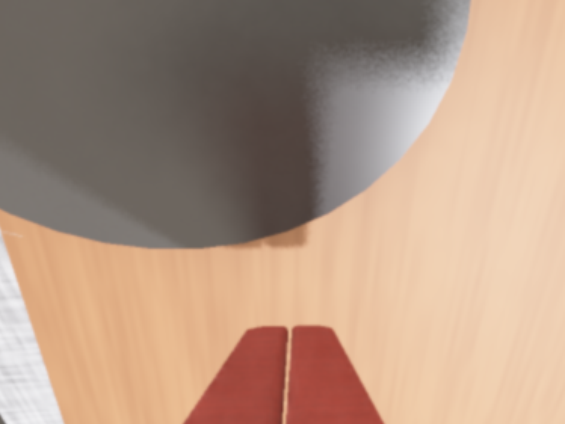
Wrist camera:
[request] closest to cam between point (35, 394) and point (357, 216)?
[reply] Point (357, 216).
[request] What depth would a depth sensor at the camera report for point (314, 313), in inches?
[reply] 5.4 inches.
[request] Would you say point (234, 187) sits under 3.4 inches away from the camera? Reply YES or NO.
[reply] NO.
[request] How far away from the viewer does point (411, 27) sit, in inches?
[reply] 3.6 inches.
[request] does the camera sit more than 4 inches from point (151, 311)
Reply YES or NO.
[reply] YES.
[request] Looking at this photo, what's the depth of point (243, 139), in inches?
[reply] 4.2 inches.
